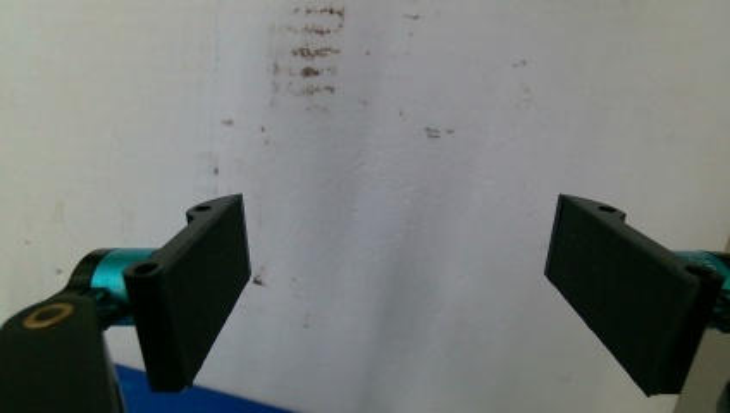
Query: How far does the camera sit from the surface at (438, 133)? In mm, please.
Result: 213 mm.
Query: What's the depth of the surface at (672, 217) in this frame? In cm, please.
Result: 19.9 cm.
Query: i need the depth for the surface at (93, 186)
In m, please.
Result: 0.253 m.
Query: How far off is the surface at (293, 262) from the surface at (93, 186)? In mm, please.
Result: 149 mm.
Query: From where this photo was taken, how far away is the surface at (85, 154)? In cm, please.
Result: 25.1 cm.
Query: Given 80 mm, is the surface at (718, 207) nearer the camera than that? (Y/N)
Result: N.
